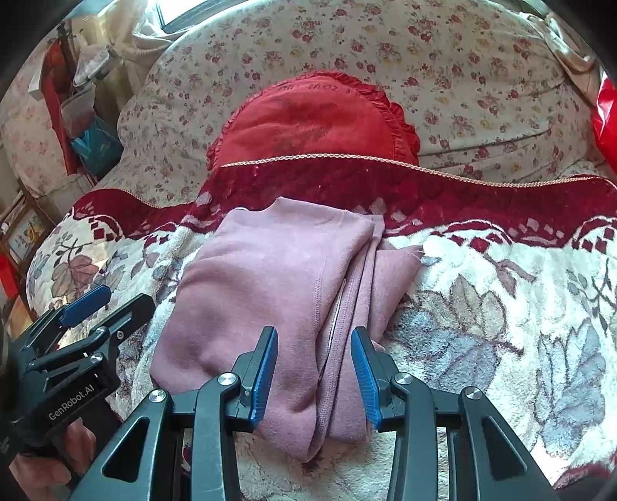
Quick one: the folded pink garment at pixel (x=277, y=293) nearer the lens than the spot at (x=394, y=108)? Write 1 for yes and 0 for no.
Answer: 1
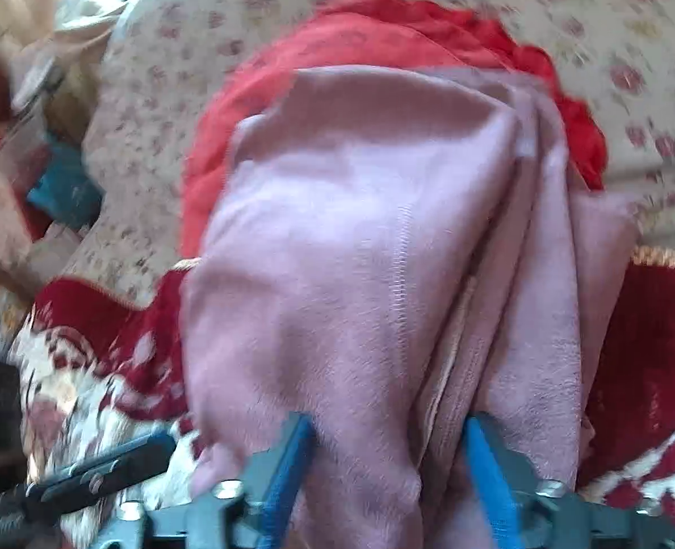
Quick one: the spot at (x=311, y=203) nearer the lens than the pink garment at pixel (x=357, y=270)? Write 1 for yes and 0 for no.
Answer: 0
